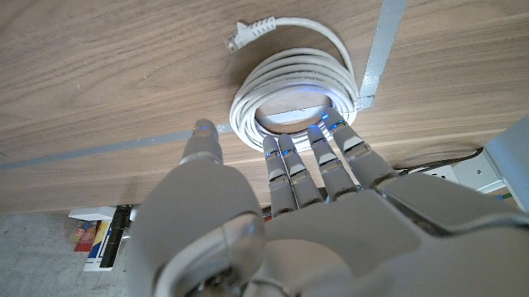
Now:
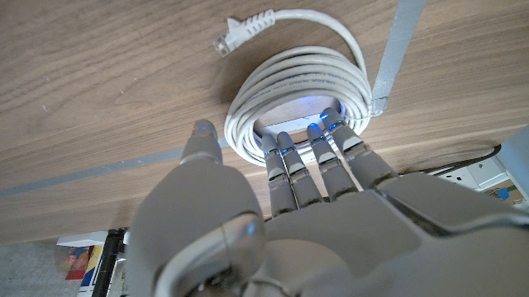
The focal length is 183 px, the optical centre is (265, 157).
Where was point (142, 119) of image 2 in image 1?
[159, 102]
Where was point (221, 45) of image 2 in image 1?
[230, 44]
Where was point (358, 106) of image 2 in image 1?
[344, 101]
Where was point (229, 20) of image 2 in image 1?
[238, 23]
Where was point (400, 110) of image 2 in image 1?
[386, 109]
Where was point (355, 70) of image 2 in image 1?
[342, 70]
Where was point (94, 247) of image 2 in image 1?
[101, 223]
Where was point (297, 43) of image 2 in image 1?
[295, 44]
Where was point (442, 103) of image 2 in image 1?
[424, 104]
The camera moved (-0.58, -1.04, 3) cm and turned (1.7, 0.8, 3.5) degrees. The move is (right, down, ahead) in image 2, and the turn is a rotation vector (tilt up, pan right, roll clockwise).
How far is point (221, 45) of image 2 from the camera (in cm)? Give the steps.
Match in image 1: (230, 44)
Lens distortion: small, but non-square pixels can throw off triangulation
Depth by eye ≈ 12.1 cm
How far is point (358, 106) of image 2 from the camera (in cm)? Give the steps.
Match in image 1: (344, 101)
Lens distortion: small
Corrected for the turn = (344, 101) rotated by (-1.7, -0.8, -3.5) degrees = (337, 103)
Shift in x = 337 - 358 = -21 px
Pixels from centre = 337 - 265 = 72 px
Depth = (focal length × move right - pixels from centre × move ahead) / shift = (183 × (-0.58) - 72 × 3) / (-21) = (-106.14 - 216) / (-21) = -322.14 / (-21) = 15.3 cm
